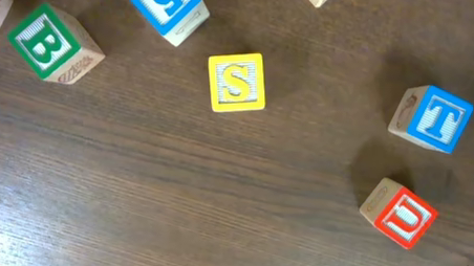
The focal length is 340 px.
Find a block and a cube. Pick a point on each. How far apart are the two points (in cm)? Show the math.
Block: pixel (51, 41), depth ≈ 18.5 cm
Cube: pixel (431, 116), depth ≈ 19.5 cm
Gap across the image ≈ 21.7 cm
Depth gap = 19.5 - 18.5 = 1.0 cm
Distance = √(gap across the image² + depth gap²) = √(21.7² + 1.0²) = 21.7 cm
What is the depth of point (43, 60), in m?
0.19
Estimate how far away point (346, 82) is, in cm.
22.1
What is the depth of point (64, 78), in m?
0.20
